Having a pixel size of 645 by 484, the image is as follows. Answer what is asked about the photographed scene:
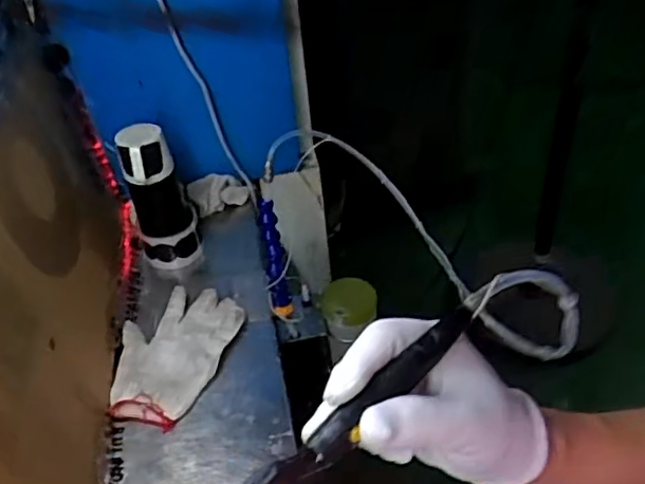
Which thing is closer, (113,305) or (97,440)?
(97,440)

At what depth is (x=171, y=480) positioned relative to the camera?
0.670 metres

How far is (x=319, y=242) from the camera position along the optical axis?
1143mm

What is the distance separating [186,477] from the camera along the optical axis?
67.3 centimetres

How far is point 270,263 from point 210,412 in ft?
0.629

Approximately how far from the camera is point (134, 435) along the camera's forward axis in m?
0.707

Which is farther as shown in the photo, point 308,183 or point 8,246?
point 308,183

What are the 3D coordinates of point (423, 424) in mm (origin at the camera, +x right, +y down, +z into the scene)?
(45, 82, 289)

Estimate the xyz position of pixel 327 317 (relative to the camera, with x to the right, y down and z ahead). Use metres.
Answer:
(0.007, 0.104, 0.890)

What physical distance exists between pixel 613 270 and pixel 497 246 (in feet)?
1.018

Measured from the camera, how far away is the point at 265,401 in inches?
28.75

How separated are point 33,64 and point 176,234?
0.890 ft

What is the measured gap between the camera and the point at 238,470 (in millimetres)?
677

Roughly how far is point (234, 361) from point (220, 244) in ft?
0.767

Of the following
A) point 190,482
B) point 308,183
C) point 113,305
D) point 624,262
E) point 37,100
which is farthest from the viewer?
point 624,262

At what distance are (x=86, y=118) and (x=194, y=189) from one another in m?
0.189

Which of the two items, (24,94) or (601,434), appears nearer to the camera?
(601,434)

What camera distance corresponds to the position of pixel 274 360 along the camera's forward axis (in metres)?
0.768

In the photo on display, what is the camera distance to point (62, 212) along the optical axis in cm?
75.3

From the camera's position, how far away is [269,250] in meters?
0.797

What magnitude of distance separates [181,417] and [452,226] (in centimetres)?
123.1

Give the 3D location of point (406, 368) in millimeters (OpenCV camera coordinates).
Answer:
(39, 59, 303)

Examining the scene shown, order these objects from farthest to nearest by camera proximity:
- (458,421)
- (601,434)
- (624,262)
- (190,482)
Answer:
1. (624,262)
2. (190,482)
3. (601,434)
4. (458,421)
